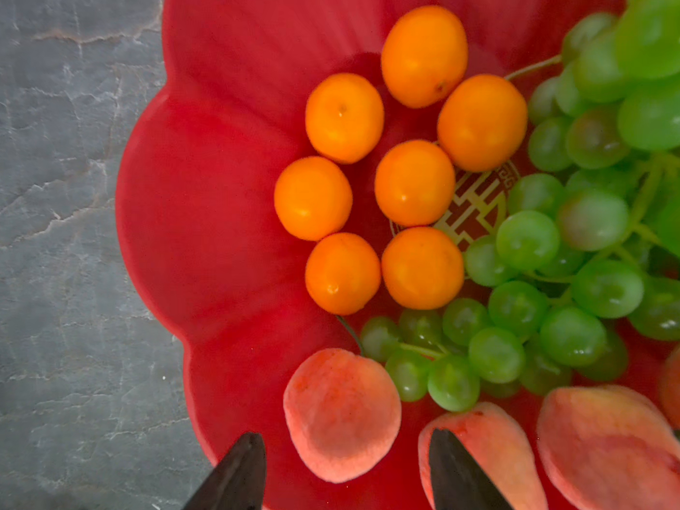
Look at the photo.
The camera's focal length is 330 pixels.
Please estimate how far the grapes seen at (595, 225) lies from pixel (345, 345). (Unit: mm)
104
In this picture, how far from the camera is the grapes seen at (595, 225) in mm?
97
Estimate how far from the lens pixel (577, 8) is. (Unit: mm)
122
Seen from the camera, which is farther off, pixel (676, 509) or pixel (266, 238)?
pixel (266, 238)
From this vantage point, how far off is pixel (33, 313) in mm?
196
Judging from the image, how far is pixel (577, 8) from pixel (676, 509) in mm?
154
